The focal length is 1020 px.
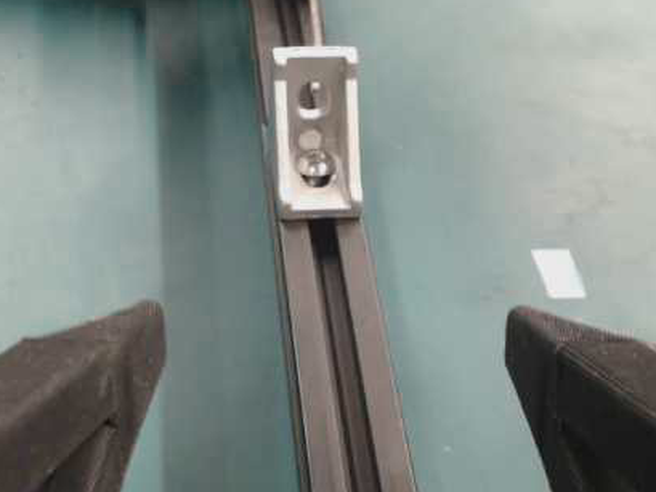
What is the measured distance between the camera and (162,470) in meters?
0.220

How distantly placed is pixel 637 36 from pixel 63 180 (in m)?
0.203

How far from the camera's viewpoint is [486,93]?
327 mm

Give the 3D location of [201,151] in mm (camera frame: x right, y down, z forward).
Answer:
(-37, -27, 296)

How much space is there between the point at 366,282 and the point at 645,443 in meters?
0.113

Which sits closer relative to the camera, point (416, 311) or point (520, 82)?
point (416, 311)

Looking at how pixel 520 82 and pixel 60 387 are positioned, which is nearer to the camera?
pixel 60 387

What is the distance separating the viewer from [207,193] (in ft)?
0.931

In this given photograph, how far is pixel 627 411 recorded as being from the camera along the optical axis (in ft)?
0.363

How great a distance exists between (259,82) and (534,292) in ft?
0.302

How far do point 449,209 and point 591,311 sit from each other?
0.049 m

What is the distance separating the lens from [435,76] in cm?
33.1

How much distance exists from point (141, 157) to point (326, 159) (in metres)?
0.077

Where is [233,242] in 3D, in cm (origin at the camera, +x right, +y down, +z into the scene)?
(-2.5, -0.1, 27.1)

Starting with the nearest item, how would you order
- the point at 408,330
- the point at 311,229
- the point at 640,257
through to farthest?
the point at 311,229, the point at 408,330, the point at 640,257

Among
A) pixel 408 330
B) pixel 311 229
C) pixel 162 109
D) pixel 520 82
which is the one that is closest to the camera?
pixel 311 229

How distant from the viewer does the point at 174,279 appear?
0.260 metres

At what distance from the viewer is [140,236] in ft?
0.885

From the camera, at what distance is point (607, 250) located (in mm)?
281

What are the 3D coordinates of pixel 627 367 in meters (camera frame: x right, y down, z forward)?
(0.036, 0.015, 0.123)

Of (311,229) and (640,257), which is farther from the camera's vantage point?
(640,257)

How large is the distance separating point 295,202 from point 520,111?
4.76 inches

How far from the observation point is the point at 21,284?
254 mm
